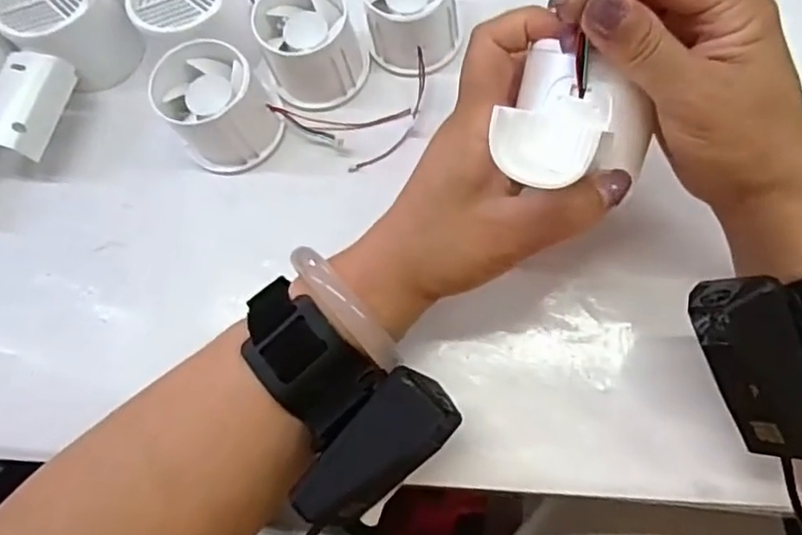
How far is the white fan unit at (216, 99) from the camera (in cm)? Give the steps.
Endpoints: (171, 49), (262, 163)
True size ≈ 7.9 cm
Apparent size = √((262 − 171)² + (163 − 49)²) = 146 px
Focal length ≈ 630 px
Distance = focal length × true size ÷ apparent size = 630 × 7.9 ÷ 146 = 34.1 cm
